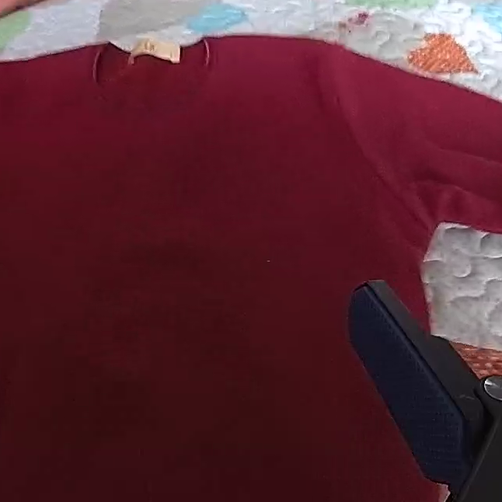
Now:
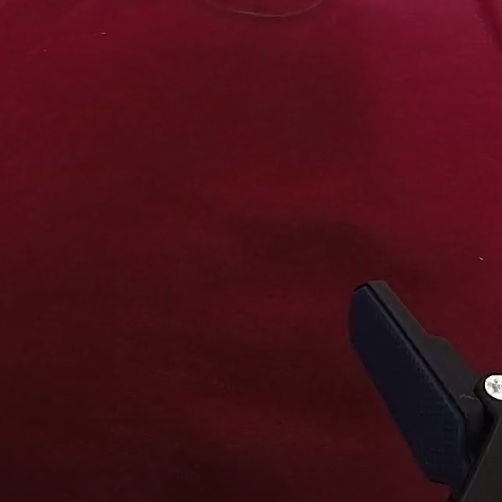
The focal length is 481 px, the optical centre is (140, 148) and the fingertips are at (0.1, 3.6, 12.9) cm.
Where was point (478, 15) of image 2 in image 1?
[307, 88]
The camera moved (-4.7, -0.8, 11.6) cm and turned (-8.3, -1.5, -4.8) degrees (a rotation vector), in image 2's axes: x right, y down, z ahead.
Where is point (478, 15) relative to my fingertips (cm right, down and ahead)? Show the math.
Match in image 1: (307, 88)
Lens distortion: too large to triangulate
Estimated depth ≈ 20.7 cm
Right of the camera ≈ 18.4 cm
Down from the camera ≈ -7.3 cm
Offset = (right, down, depth) − fingertips = (18.4, -7.3, 20.7) − (0.1, 3.6, 12.9) = (18.3, -10.9, 7.8) cm
Is that point where the fingertips would close? no
